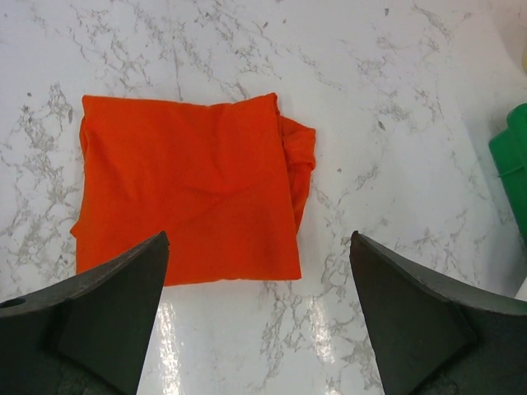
[request] The orange cloth near [215, 176], left of the hand or right of it?
A: left
B: right
[reply] A
[request] Moving forward 47 cm along where it's aimed, does the hand stay short of the green basket near [507, 147]?
A: Yes
B: No
[reply] B
[request] How far in front of the end effector tip, along its axis, is the orange cloth near [215, 176]?
A: 26 cm
B: 43 cm
C: 70 cm
D: 16 cm
[reply] D
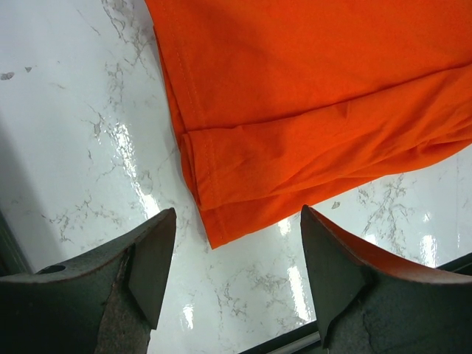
[request] The bright orange-red cloth t-shirt near [304, 99], left of the hand or right of it?
A: left
B: right
[reply] B
[request] Moving forward 7.9 cm along where it's aimed, does the hand stay short of the bright orange-red cloth t-shirt near [304, 99]?
A: No
B: Yes
[reply] B
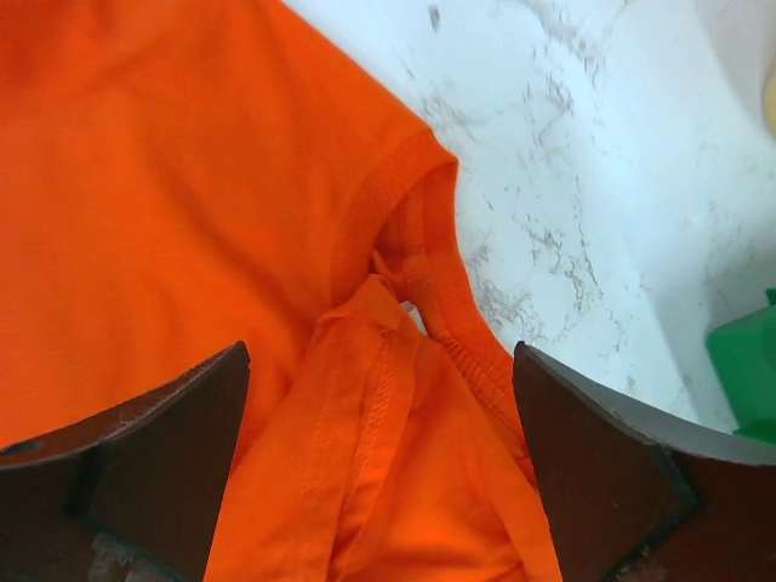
[request] The orange shirt near [214, 187], left of the hand or right of it?
A: left
B: right
[reply] A
[request] Moving forward 20 cm along where it's aimed, does the hand stay short of the orange shirt near [214, 187]?
A: No
B: Yes
[reply] A
